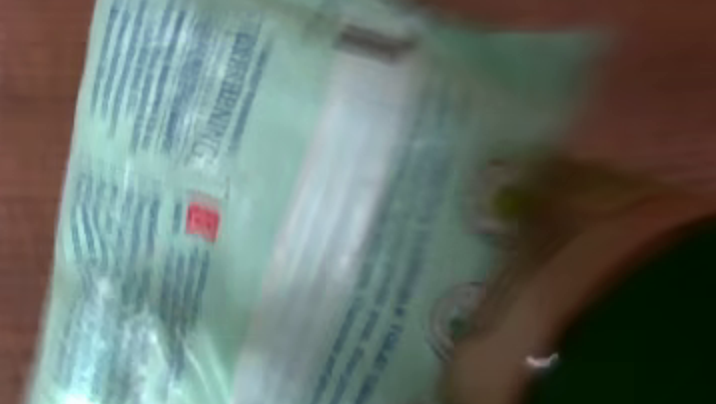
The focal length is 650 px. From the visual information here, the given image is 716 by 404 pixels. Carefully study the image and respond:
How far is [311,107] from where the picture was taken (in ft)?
0.40

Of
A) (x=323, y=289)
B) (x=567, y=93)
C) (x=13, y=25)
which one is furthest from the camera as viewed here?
(x=567, y=93)

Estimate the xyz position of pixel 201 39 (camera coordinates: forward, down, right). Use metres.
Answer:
(0.114, -0.029, -0.028)

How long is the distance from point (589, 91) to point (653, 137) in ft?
0.08

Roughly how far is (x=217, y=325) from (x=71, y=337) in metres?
0.03

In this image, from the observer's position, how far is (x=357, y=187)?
126 mm

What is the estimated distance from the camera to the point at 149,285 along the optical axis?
12.0 centimetres

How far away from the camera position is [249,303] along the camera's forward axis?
127mm

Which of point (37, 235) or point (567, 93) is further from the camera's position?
point (567, 93)

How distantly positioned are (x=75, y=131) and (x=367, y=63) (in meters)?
0.06

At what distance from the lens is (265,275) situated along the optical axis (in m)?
0.13

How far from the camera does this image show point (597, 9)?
15.5cm

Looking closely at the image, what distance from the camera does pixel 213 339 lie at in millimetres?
126

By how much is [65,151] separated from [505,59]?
0.10 m

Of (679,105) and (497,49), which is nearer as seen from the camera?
(497,49)

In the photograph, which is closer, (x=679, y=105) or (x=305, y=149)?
(x=305, y=149)

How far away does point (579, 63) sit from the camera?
0.16 metres

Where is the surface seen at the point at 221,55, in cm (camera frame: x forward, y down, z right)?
(11.6, -2.7, -2.5)

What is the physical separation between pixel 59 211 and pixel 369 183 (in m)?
0.06

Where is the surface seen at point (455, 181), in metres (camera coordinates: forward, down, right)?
(0.133, -0.004, 0.018)

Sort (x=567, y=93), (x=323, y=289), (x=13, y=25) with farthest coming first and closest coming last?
(x=567, y=93) → (x=323, y=289) → (x=13, y=25)

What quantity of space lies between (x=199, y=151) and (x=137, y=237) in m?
0.02

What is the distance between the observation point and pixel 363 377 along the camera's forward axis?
0.13 meters
